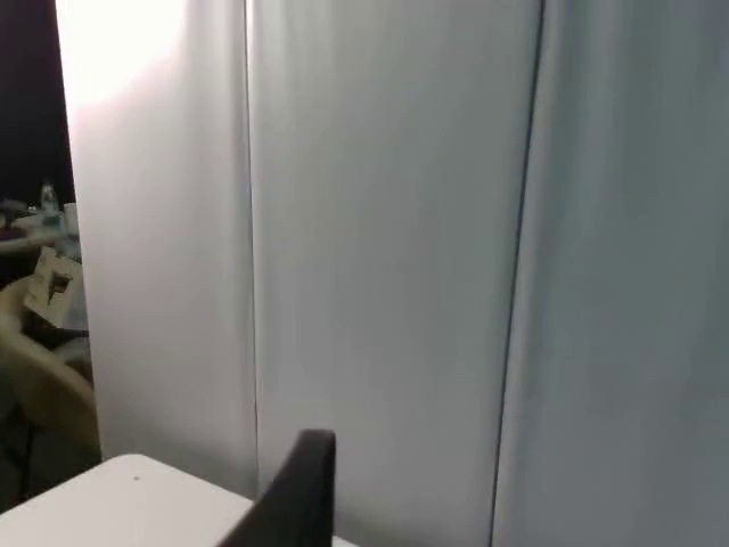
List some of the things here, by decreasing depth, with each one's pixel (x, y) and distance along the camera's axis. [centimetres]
clear plastic bottle: [49, 203], 224.5 cm
white partition panel: [156, 99], 98.9 cm
white partition panel: [388, 137], 78.3 cm
white partition panel: [616, 430], 72.1 cm

